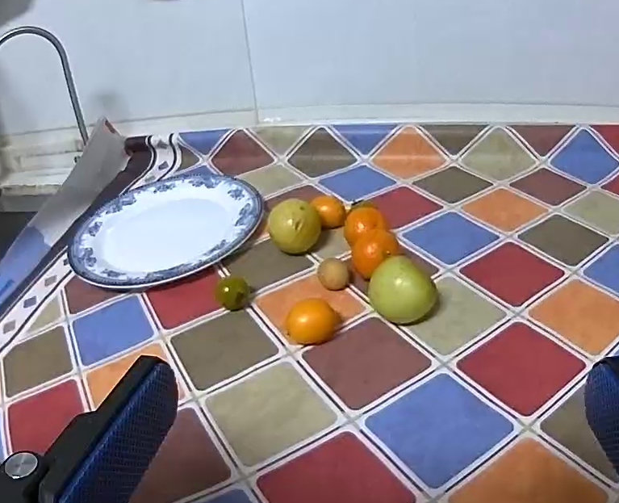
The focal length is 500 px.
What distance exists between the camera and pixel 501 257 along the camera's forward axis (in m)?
0.421

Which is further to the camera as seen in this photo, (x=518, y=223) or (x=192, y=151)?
(x=192, y=151)

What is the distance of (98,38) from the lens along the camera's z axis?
0.632 metres

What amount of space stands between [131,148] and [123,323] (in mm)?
360

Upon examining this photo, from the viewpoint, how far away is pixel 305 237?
0.447 metres

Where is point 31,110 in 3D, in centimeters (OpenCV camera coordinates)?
(-48.1, -22.4, 72.7)

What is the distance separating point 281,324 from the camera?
1.281 feet

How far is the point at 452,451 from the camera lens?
0.274 m

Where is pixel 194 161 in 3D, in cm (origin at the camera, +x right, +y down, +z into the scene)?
(-16.3, -12.2, 67.5)

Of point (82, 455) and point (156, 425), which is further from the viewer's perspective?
point (156, 425)

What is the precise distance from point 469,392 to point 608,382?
0.232 metres

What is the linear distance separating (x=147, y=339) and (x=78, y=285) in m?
0.132

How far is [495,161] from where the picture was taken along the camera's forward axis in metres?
0.562

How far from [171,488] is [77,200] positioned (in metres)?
0.446

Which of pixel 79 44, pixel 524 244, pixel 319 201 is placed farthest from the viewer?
pixel 79 44

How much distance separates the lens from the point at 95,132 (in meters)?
0.627

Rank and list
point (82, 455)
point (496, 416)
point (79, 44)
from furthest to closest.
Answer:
point (79, 44), point (496, 416), point (82, 455)

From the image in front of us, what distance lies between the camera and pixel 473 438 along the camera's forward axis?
27.8cm

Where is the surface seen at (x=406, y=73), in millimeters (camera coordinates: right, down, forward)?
(117, -220, 582)

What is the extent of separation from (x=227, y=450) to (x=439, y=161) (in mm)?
426

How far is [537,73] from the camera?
54.1 centimetres

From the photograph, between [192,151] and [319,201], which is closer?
[319,201]

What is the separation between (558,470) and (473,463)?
0.170 feet
